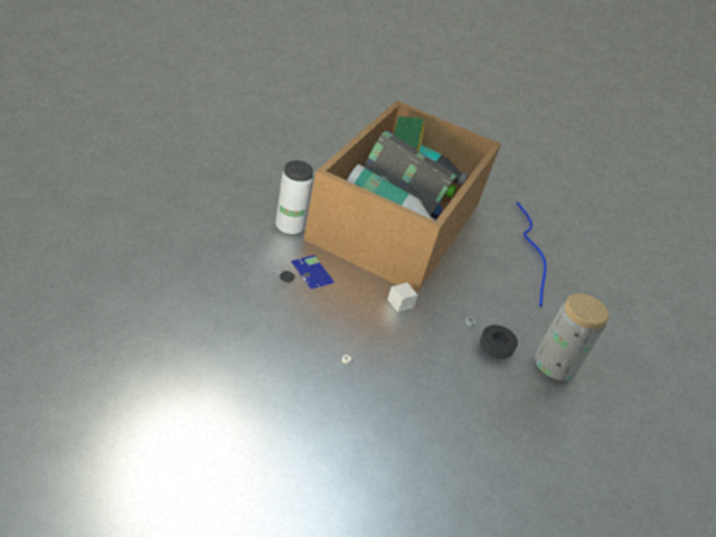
the box located at (410, 170) distance to camera (feet) = 4.6
estimated 3D distance, the jar located at (294, 196) to the box located at (410, 170) (feet) = 0.8
the jar located at (294, 196) camera depth (feet) = 4.4
est. distance point (659, 516) to point (142, 515) (feet) = 2.6
3D dist point (314, 194) to point (411, 264) (feet) = 0.8
point (517, 161) depth (from camera) (feet) = 6.0
straight-line distance point (373, 247) to point (517, 161) (feet) = 2.2
